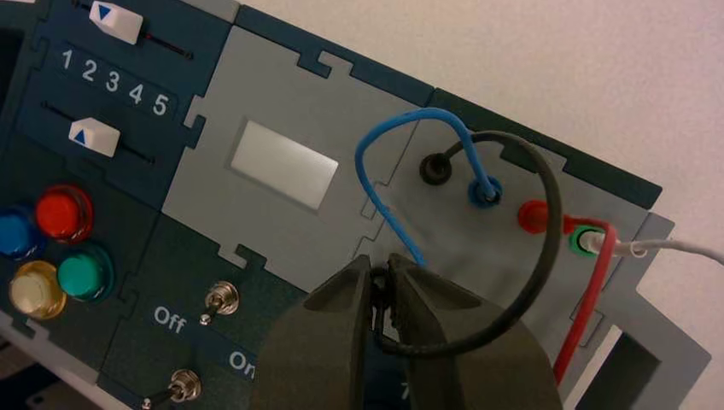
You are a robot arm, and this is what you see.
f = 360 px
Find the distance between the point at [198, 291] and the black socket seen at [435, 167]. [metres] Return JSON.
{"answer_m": 0.132}

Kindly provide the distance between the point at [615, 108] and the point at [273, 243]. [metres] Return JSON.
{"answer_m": 0.162}

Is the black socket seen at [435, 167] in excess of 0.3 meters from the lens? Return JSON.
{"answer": false}

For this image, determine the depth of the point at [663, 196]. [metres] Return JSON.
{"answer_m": 0.152}

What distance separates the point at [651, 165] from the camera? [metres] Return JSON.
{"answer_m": 0.151}

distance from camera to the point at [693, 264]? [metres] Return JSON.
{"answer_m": 0.152}

